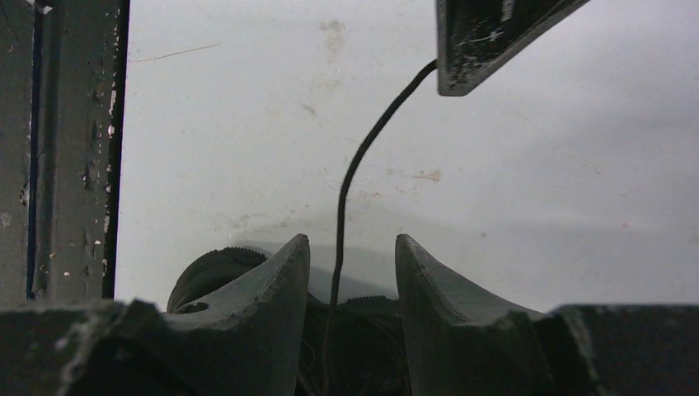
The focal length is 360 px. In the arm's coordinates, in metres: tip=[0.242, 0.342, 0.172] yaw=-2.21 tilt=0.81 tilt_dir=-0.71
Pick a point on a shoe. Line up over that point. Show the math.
Shoe: pixel (363, 338)
Going straight down, the gripper lands at: (339, 204)
Offset right in the picture ≈ 0.013 m
Offset up in the picture ≈ -0.088 m
Picture right, in the arm's axes = (cos(yaw), sin(yaw)) = (cos(-2.21), sin(-2.21)) = (-0.597, -0.803)
Picture up, in the arm's axes = (-sin(yaw), cos(yaw)) = (0.803, -0.597)
Move = offset right × picture right + offset up × picture up = 0.013 × (-0.597, -0.803) + (-0.088) × (0.803, -0.597) = (-0.078, 0.042) m
Target = tip + move = (0.242, 0.342) + (-0.078, 0.042) = (0.164, 0.384) m
Distance to move = √((-0.078)² + 0.042²) = 0.089 m
Lined up to begin with (within 0.02 m)? 0.089 ≥ 0.02, so no
